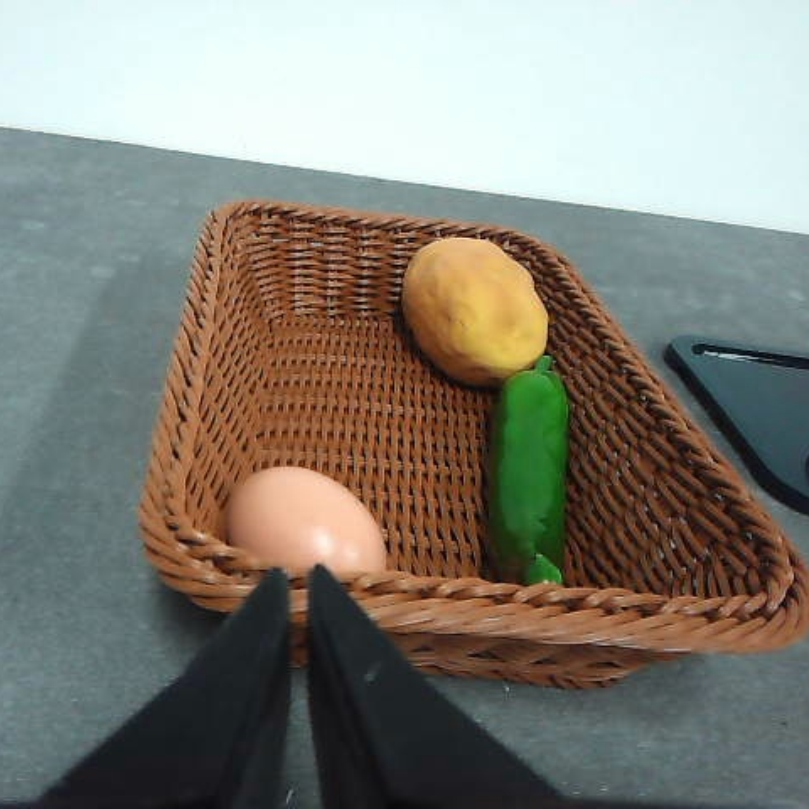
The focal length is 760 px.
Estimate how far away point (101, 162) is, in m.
0.658
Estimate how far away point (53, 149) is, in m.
0.673
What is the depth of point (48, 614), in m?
0.253
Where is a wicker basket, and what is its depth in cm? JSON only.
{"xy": [235, 321], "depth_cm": 35.1}
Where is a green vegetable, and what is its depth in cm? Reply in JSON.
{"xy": [530, 464], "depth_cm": 29.7}
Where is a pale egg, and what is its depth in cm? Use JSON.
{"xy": [307, 523], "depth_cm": 23.5}
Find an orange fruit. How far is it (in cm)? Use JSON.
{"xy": [474, 310], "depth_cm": 35.7}
